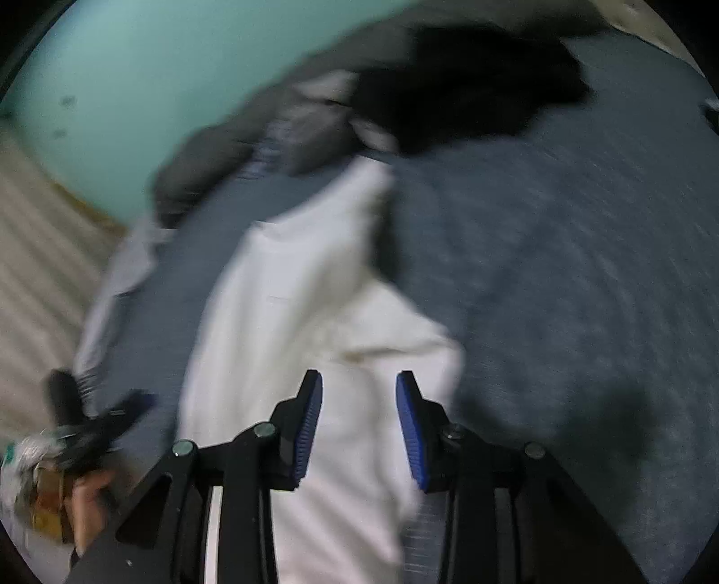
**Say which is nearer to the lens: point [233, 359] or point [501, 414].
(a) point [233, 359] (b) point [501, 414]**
b

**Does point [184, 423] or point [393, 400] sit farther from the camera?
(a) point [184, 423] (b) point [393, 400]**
a

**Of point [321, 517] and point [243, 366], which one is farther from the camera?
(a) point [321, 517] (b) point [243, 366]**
b

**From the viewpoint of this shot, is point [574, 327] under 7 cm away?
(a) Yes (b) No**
b

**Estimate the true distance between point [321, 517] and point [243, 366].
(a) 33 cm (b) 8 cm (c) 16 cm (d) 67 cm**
c

